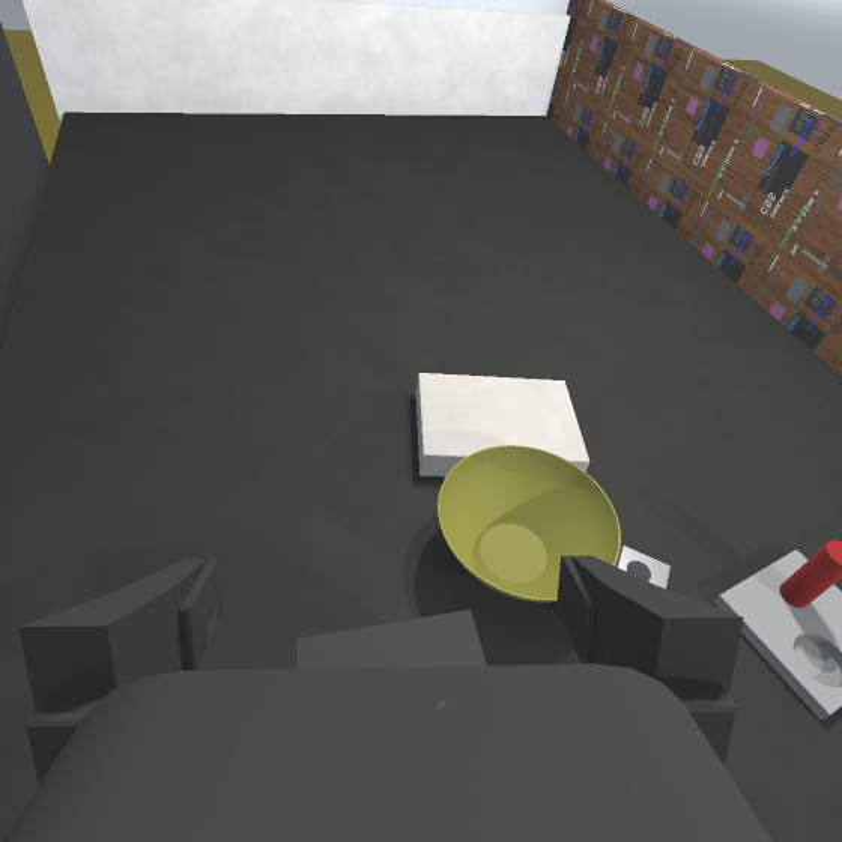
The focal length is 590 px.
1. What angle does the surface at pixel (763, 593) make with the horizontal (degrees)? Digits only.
0
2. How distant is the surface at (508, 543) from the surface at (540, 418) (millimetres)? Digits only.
142
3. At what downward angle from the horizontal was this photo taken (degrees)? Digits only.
46
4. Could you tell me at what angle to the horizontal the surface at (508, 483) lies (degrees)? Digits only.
51
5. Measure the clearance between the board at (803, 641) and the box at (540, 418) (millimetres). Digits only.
157
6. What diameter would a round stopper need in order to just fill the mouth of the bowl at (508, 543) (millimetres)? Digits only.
148
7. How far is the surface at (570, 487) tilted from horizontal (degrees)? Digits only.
58
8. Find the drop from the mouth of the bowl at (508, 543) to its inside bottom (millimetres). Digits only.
58
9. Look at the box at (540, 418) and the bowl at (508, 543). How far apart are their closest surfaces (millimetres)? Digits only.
21
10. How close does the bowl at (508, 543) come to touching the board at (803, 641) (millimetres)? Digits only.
113
